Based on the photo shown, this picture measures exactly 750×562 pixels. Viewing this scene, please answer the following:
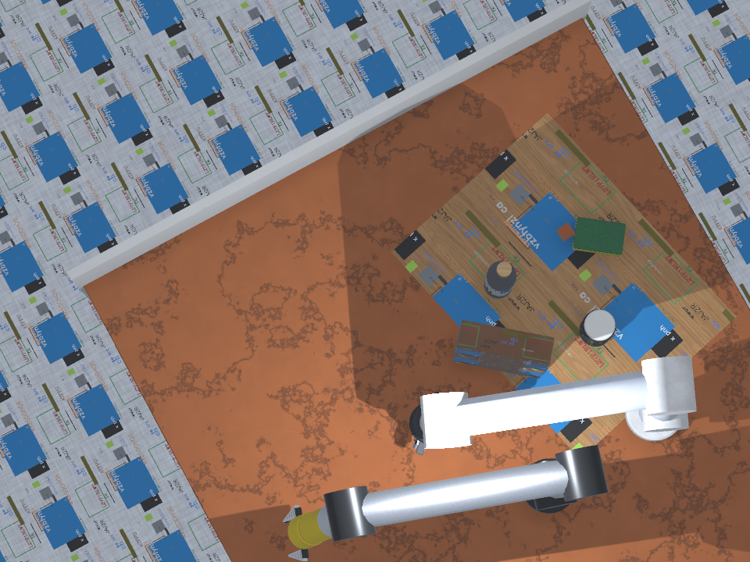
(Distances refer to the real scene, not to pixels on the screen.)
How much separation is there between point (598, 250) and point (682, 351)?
10.73 inches

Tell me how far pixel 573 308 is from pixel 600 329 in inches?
5.00

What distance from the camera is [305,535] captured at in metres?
4.621

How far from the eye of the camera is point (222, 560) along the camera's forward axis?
563.2 centimetres

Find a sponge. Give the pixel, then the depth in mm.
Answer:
(598,236), 4901 mm

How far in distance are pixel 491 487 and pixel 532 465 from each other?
0.090m

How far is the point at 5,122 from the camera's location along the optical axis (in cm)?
577.7

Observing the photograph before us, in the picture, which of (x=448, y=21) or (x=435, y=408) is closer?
(x=435, y=408)

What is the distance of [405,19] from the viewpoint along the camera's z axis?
581.2 centimetres

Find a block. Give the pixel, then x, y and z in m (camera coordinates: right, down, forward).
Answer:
[566,232], at (0.398, -0.102, 4.905)

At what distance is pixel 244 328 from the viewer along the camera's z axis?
16.094 ft

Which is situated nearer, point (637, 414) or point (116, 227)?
point (637, 414)

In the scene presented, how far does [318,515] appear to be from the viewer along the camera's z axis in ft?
15.007

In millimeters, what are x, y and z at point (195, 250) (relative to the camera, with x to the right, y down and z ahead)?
(-376, -65, 4928)

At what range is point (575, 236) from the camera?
490.1 cm

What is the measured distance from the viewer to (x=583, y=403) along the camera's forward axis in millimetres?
4268

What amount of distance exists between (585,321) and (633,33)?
123.9 cm

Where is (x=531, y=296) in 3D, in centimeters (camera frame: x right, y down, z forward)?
(32.7, 3.2, 491.3)

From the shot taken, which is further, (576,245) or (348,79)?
(348,79)
